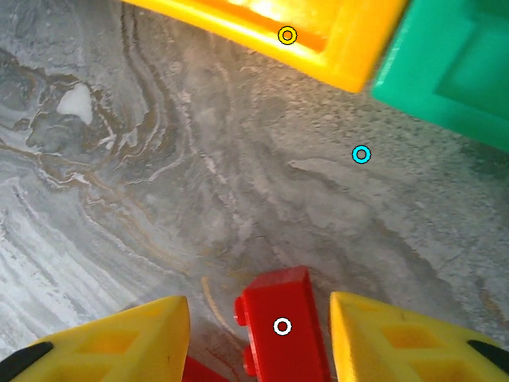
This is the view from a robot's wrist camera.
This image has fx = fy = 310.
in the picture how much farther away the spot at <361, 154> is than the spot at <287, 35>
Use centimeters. 2.7 cm
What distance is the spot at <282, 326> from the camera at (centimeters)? 9.3 cm
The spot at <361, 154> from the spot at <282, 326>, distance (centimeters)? 7.1 cm
